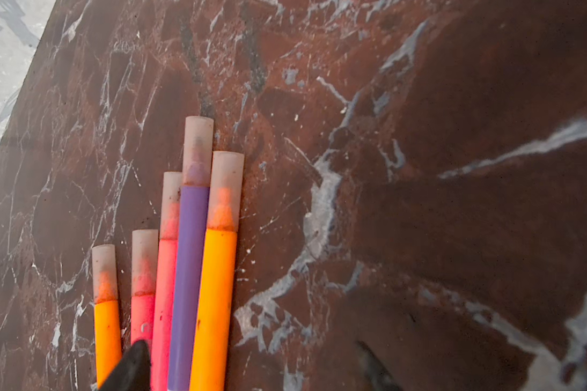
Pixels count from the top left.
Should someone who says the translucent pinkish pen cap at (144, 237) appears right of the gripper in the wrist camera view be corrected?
yes
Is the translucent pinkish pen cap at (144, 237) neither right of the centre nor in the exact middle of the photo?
yes
